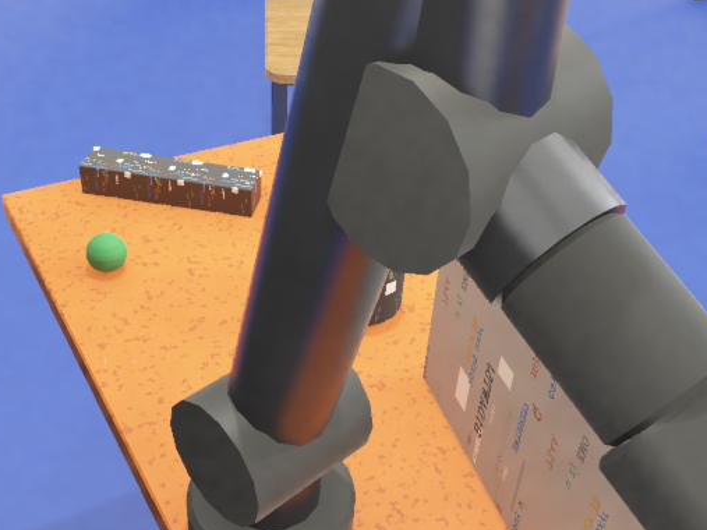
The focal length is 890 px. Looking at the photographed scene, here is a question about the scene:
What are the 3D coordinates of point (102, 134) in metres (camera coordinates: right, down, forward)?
(-0.669, -0.347, 2.390)

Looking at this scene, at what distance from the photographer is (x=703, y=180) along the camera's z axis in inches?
94.14

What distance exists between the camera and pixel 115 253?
87.4 centimetres

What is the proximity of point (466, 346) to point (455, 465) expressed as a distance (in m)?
0.10

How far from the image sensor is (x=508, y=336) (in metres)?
0.63

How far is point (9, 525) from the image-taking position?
4.592ft

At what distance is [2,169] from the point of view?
222.1 cm

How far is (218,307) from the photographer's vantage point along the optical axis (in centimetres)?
86.3

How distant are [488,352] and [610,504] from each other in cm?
16.1

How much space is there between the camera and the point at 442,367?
752mm

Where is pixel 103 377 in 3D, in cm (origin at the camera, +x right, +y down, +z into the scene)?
(-21.7, 9.8, 77.9)

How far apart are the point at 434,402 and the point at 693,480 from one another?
456 millimetres

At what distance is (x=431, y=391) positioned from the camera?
78.6 centimetres

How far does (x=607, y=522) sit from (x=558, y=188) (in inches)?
10.53

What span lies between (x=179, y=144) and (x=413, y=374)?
1703mm

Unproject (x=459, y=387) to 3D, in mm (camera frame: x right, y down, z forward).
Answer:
(86, 99, 724)

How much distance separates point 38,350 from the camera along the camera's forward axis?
5.627 feet

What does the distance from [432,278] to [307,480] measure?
375 mm
